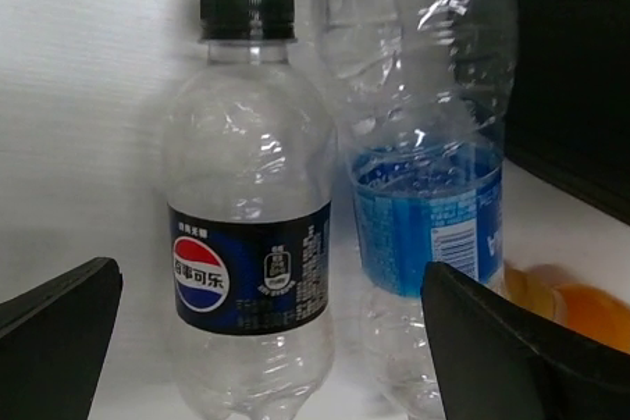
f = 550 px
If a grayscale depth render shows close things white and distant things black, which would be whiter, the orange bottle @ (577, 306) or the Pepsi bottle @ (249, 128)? The Pepsi bottle.
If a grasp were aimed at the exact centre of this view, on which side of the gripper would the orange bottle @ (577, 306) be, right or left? Right.
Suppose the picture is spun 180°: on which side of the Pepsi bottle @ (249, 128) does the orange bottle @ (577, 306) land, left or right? Left.
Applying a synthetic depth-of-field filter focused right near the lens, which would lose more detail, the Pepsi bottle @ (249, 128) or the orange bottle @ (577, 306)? The orange bottle.
